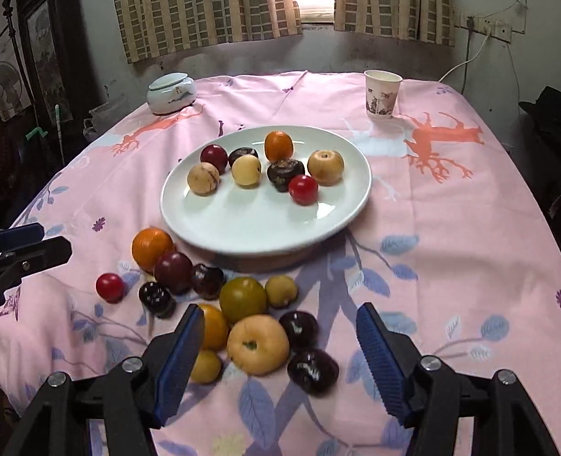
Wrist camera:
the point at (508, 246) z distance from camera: 232 mm
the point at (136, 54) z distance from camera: 1125 mm
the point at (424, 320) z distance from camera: 205 mm
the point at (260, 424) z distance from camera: 166 mm
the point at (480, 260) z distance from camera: 228 mm
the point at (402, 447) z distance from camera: 135 mm
